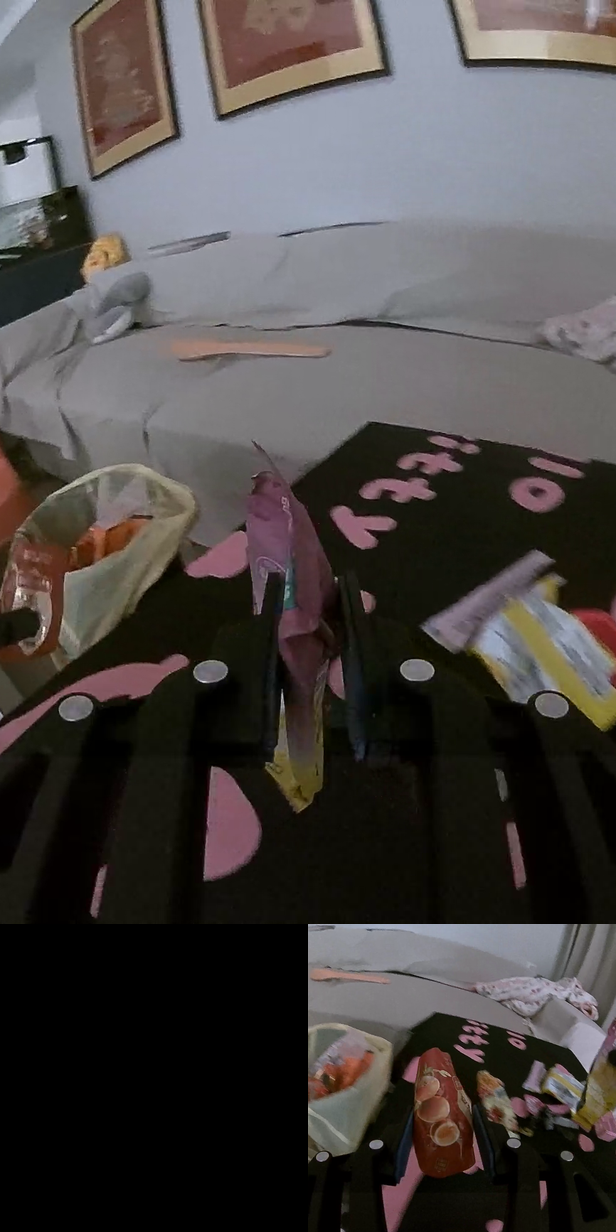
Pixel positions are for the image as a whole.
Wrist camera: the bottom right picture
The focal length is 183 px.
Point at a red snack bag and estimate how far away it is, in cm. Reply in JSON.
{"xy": [443, 1114], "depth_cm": 10.7}
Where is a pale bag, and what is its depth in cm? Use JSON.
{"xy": [333, 1078], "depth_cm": 24.5}
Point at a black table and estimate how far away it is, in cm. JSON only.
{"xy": [505, 1043], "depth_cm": 49.8}
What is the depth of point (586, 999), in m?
0.744
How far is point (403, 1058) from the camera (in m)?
0.389
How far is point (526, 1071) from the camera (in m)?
0.405
